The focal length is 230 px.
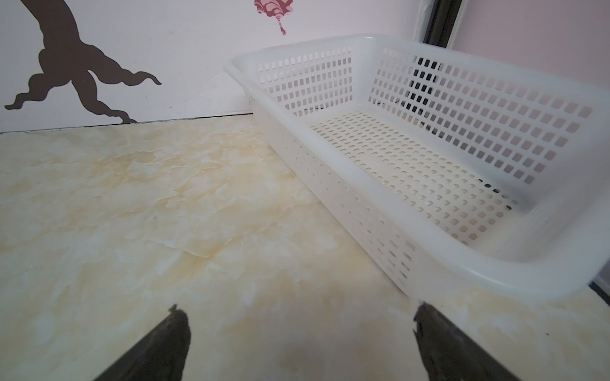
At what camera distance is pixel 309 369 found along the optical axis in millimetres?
156

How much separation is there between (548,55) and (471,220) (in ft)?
0.735

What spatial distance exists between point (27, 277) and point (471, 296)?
1.219 ft

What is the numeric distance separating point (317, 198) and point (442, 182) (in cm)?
15.0

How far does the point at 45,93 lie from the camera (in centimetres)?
39.0

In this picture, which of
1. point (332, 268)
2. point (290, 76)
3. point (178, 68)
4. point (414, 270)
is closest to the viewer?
point (414, 270)

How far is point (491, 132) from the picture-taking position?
274mm

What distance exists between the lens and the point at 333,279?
0.653 feet

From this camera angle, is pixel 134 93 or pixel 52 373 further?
pixel 134 93

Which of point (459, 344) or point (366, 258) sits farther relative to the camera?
point (366, 258)

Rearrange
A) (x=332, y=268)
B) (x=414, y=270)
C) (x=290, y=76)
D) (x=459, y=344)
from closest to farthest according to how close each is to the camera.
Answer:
(x=459, y=344) < (x=414, y=270) < (x=332, y=268) < (x=290, y=76)

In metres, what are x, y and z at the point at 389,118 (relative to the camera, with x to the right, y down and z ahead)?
(0.136, -0.109, 0.379)

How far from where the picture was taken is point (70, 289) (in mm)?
193

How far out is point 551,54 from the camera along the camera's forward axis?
280mm

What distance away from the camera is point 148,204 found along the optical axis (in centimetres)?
26.2

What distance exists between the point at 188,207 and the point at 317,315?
0.174 m

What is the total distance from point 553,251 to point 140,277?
0.269 m

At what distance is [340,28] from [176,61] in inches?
11.56

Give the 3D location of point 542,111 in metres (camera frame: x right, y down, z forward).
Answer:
(0.236, -0.073, 0.234)

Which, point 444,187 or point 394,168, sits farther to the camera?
point 394,168

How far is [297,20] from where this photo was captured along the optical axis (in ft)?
1.322

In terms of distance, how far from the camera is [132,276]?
20.2cm

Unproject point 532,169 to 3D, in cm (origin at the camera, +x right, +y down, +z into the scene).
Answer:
(24.0, -2.1, 24.9)
